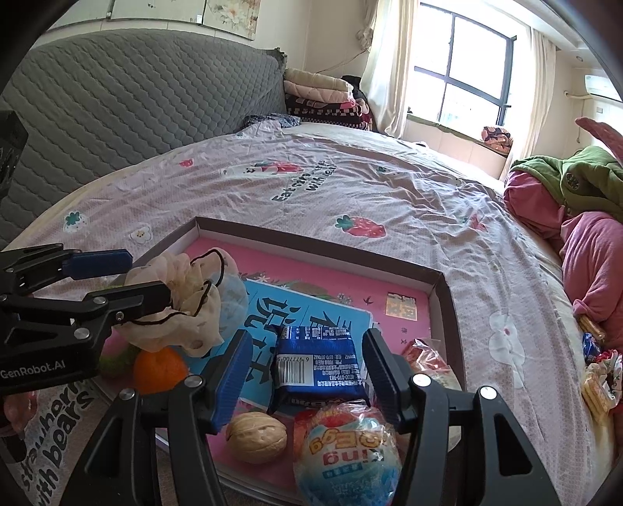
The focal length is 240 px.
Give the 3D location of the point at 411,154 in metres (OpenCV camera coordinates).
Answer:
(0.470, -0.542, 0.932)

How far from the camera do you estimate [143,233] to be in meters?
0.266

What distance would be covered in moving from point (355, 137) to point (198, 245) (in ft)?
3.539

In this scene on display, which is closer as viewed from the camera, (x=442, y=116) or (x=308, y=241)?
(x=308, y=241)

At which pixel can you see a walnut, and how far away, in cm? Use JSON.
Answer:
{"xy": [257, 436], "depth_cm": 10.3}

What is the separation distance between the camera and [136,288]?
4.00 inches

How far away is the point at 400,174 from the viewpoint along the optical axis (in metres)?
0.520

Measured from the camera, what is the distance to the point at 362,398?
12.9 cm

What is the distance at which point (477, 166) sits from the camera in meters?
2.014

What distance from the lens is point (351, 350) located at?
5.89 inches

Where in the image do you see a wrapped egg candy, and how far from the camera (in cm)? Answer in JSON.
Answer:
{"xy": [346, 452], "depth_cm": 7.8}

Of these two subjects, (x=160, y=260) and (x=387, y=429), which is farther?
(x=160, y=260)

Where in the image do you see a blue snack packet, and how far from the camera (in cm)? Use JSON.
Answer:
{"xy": [319, 362], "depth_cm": 14.3}

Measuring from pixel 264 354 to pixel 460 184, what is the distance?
0.736 metres

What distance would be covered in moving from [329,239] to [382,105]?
231.5cm

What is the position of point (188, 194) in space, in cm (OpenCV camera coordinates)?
(-21.4, -13.9, 36.9)

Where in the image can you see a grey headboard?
(117, 101)

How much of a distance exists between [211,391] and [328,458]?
5.6 centimetres

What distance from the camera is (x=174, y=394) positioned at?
6.3 centimetres

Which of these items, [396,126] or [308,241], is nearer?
[308,241]

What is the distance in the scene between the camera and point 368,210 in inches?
14.96
